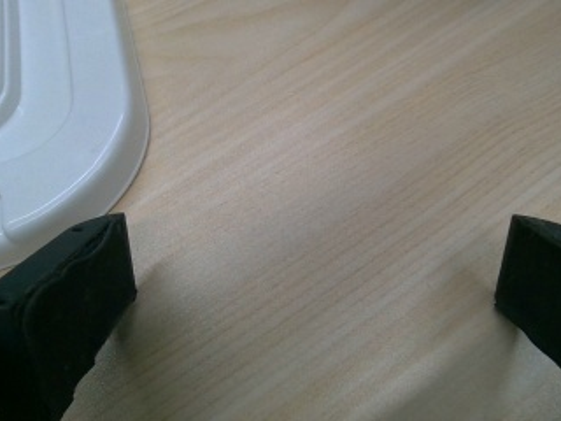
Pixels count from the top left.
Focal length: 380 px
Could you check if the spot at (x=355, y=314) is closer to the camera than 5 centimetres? nope
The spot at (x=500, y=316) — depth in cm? 9.6 centimetres
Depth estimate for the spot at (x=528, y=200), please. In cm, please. 11.0 centimetres
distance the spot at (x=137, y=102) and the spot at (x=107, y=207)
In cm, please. 3.4 centimetres
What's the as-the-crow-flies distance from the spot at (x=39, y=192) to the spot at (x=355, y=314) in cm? 8.7 centimetres
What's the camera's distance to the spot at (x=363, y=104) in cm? 12.6 centimetres
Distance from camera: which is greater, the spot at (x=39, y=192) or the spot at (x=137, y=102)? the spot at (x=137, y=102)
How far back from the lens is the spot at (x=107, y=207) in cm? 10.8 centimetres
